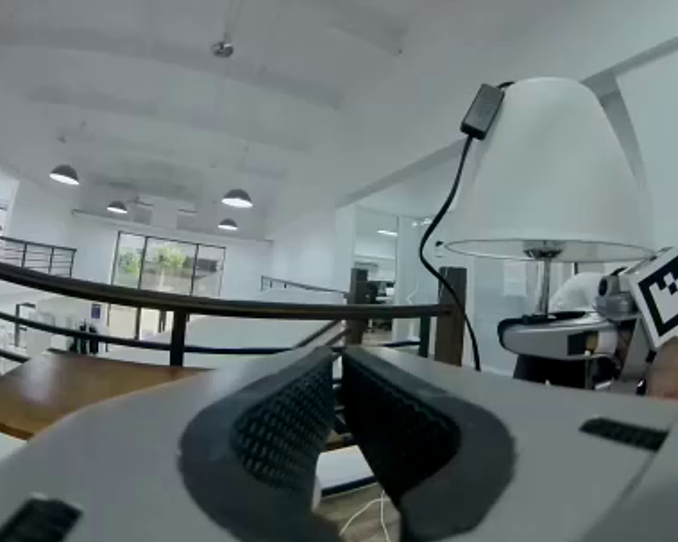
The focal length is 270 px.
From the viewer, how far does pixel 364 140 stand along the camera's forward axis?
9.211ft

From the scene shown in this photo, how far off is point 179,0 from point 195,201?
17.361ft

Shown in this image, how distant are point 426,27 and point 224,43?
5.954 feet

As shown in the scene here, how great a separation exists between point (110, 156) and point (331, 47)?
216.83 inches

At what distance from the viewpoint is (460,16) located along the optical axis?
1.43 meters

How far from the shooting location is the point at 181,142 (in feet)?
14.07

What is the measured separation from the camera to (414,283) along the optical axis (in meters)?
4.67

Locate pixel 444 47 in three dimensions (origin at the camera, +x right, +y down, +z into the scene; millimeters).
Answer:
(884, -1766, 1630)

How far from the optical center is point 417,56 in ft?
6.32

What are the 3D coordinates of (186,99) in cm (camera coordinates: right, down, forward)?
(-234.5, -252.9, 321.6)

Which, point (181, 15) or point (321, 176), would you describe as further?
point (321, 176)

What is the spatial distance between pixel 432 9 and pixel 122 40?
3.59 meters

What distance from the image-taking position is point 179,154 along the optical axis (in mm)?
4712

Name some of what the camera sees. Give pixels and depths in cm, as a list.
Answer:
- lamp (546, 181): 18.7 cm

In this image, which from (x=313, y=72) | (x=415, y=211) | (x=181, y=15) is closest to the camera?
(x=181, y=15)

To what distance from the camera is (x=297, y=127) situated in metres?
4.01

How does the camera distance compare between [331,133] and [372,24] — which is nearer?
[372,24]

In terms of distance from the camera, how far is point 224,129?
156.90 inches
